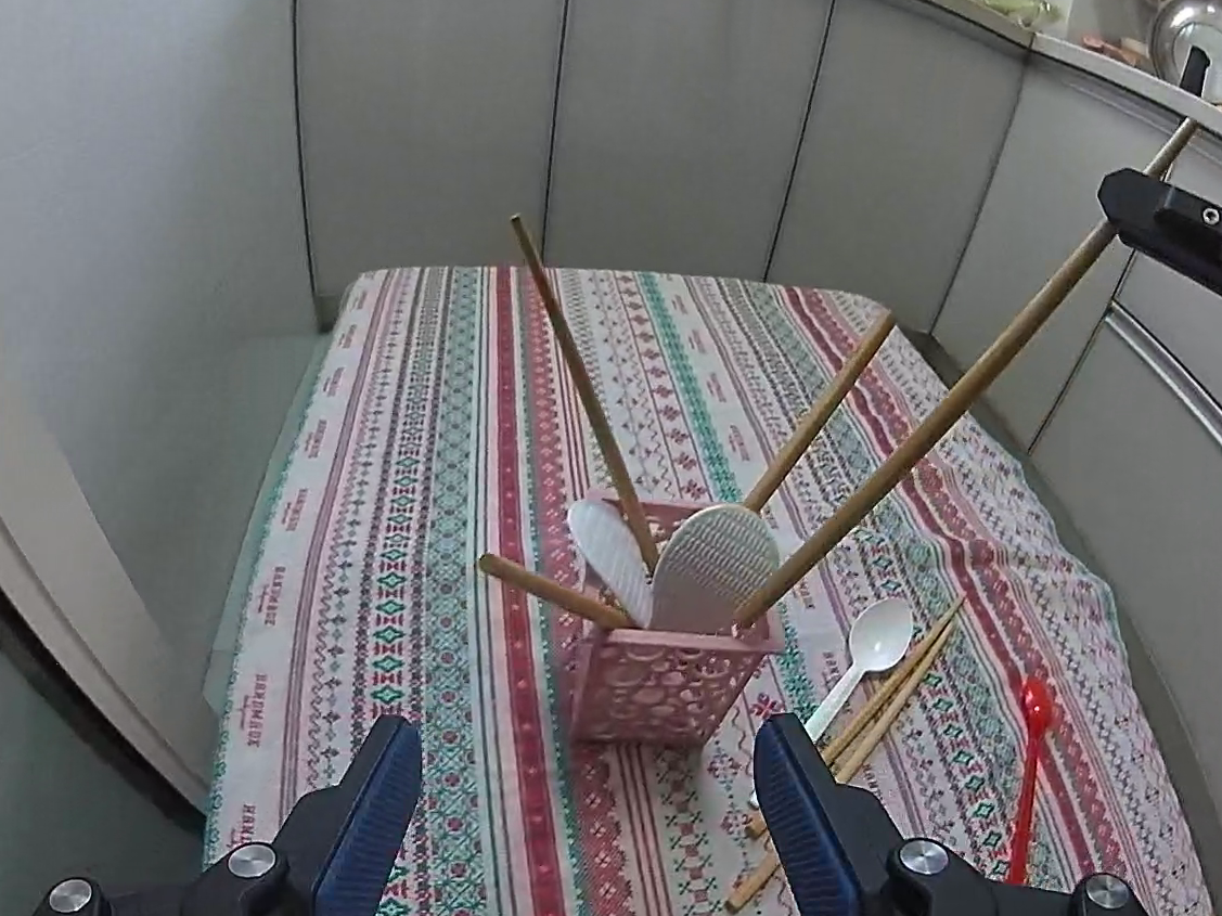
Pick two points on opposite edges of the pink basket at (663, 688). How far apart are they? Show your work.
Physical size ~ 7.5 cm
Opposite edges: (572, 691), (748, 678)
Size in pixels = sqrt((748 - 572)**2 + (691 - 678)**2) = 176 px
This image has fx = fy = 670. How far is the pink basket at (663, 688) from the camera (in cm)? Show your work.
Distance from the camera = focal length * physical size / size in pixels = 670 * 7.5 / 176 = 28.6 cm
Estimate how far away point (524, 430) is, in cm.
47.6
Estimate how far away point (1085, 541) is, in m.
0.85
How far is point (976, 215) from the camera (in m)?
1.01
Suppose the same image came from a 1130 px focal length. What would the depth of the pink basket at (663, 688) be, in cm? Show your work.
Distance from the camera = focal length * physical size / size in pixels = 1130 * 7.5 / 176 = 48.2 cm
